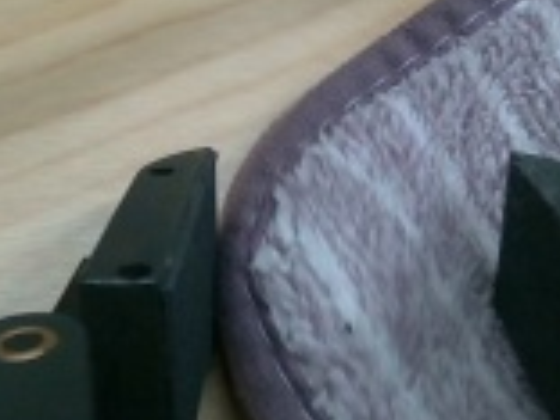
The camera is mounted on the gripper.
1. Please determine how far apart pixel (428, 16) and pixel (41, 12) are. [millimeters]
66
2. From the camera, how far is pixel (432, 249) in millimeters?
103
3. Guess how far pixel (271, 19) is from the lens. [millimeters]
141
